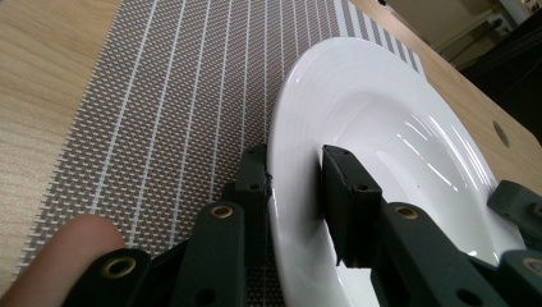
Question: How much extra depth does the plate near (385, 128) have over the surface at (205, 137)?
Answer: Approx. 6.1 cm

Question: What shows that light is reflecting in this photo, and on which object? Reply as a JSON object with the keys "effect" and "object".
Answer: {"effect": "bright streaks of glare", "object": "the glossy white dish"}

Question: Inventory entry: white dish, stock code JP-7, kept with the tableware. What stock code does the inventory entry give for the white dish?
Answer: Stock code JP-7

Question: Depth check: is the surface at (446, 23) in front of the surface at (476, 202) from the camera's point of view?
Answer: No

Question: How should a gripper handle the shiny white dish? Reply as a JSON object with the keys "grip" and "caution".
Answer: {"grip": "hold the rim firmly but gently between the jaws", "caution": "the surface is smooth and may slip, so move slowly and avoid knocks"}

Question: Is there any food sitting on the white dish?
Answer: No, the white dish is empty.

